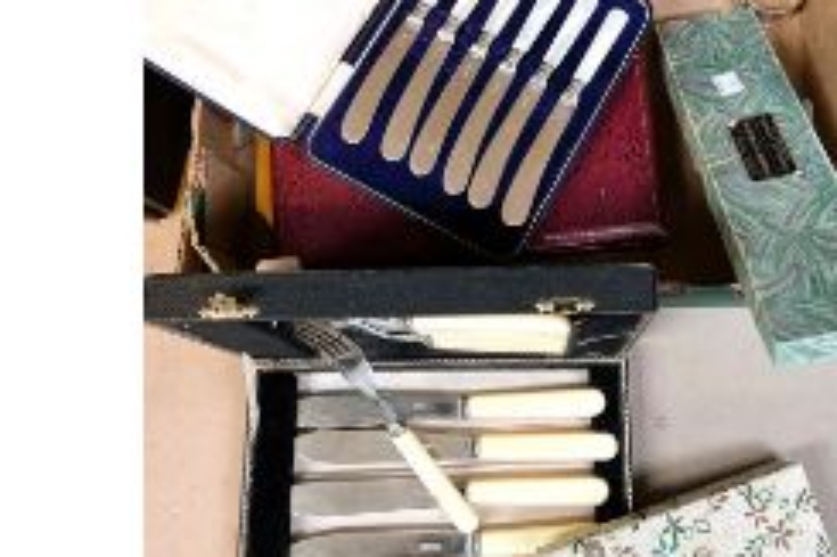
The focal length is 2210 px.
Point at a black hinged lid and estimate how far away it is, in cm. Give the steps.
Pixel: (401, 299)
Edges: (148, 309), (654, 302)
Size in the image = √((654 - 148)² + (309 - 302)²) = 506 px
Physical size ≈ 27.1 cm
Depth = focal length · physical size / size in the image = 2210 · 27.1 / 506 = 118.4 cm
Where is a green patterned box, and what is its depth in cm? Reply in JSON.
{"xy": [777, 196], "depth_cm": 129.8}
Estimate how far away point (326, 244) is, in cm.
133.5
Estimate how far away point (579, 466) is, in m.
1.39
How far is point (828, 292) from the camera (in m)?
1.25
